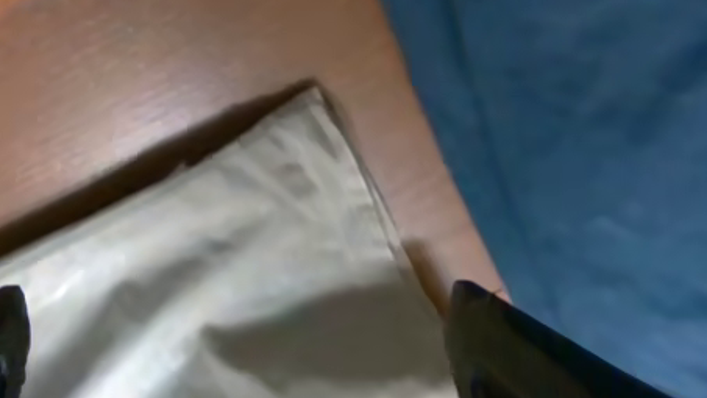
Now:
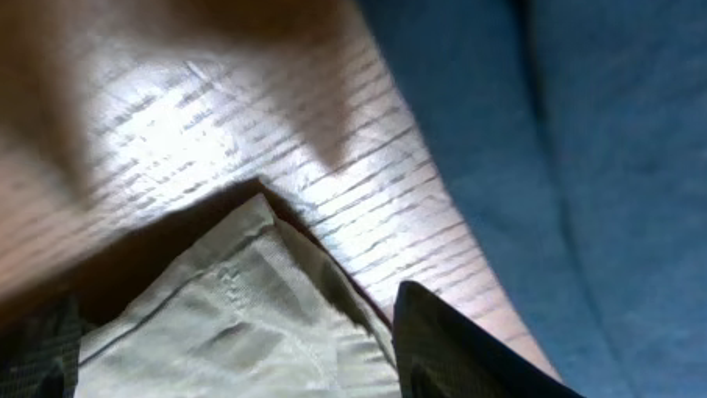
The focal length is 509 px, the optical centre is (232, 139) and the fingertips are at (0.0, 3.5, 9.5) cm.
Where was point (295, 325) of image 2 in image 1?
[329, 163]
